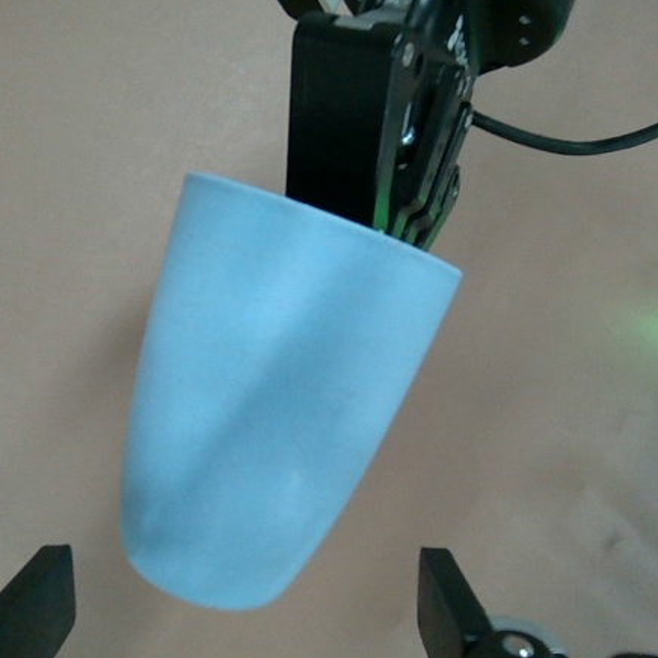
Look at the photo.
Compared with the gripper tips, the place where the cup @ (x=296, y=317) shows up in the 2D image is higher.
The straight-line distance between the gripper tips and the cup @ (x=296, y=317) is 85 millimeters.
